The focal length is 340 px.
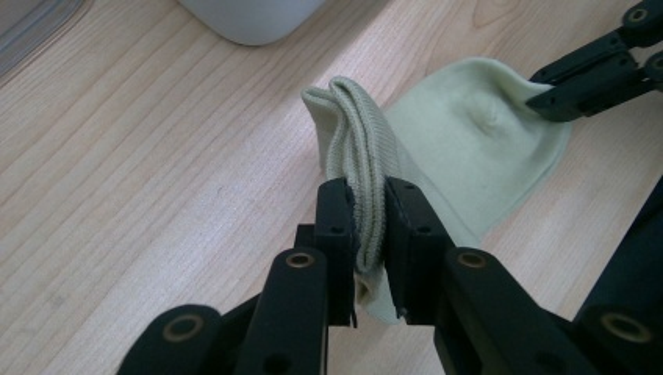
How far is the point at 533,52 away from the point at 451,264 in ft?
0.579

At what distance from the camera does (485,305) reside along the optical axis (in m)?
0.058

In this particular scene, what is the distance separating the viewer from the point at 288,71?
6.94 inches

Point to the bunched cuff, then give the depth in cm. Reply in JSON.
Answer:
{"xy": [360, 157], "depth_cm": 9.7}

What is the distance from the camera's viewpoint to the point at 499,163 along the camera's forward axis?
173 millimetres

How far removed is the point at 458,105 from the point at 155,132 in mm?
153

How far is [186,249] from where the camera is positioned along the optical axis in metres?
0.159

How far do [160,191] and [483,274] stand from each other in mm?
148

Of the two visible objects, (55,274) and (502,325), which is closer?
(502,325)

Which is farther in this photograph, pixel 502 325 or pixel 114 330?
pixel 114 330

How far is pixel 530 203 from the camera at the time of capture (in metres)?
0.176

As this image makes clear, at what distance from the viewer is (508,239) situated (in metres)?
0.172

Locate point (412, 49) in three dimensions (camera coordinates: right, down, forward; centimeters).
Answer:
(4.4, -7.5, 18.4)

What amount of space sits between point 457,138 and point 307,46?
9.2cm

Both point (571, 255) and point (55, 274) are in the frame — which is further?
point (571, 255)

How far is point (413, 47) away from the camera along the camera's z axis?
0.184m

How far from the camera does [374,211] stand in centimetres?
9.7

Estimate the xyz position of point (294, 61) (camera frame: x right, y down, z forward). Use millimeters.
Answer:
(-19, -66, 177)
